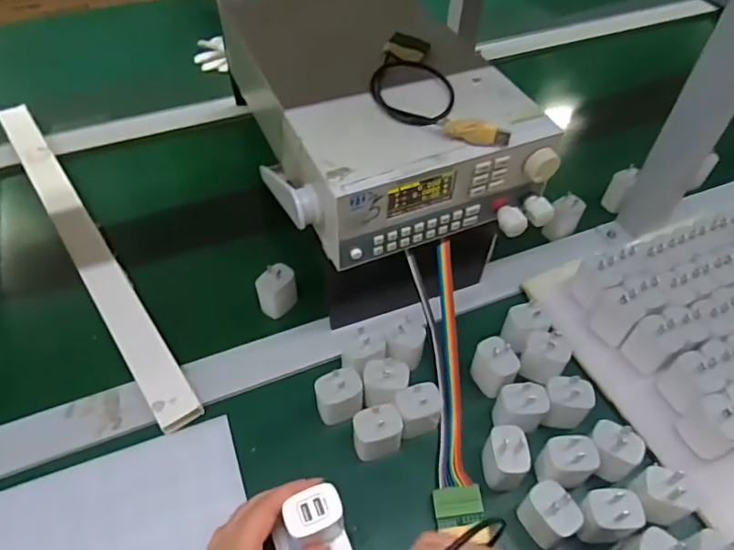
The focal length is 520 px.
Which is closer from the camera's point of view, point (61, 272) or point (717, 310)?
point (717, 310)

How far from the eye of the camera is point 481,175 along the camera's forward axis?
0.443 m

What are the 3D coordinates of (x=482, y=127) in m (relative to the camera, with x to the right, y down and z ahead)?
(0.093, -0.119, 0.423)

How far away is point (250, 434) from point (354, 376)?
113 millimetres

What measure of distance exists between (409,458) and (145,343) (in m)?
0.280

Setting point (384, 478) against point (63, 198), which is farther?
point (63, 198)

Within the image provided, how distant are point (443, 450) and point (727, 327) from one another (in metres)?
0.297

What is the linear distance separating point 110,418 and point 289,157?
0.991ft

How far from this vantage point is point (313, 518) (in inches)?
14.57

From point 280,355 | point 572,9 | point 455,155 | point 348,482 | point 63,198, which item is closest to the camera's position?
point 455,155

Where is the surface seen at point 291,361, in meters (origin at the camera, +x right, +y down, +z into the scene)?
(-0.074, 0.086, 0.516)

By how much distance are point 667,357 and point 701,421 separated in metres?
0.062

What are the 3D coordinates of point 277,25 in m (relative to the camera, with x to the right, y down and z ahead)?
(-0.106, -0.295, 0.620)

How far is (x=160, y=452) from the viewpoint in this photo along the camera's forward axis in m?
0.466

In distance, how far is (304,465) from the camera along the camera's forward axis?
18.66 inches

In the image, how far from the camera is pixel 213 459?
1.530 ft

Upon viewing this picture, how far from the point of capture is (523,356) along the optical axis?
1.660ft

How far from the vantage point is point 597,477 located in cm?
46.7

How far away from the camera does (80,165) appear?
28.16 inches

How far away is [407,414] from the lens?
452 millimetres

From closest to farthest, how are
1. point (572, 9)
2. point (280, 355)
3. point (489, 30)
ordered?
point (280, 355)
point (572, 9)
point (489, 30)

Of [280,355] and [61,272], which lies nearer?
[280,355]

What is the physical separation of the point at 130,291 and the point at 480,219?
14.75 inches
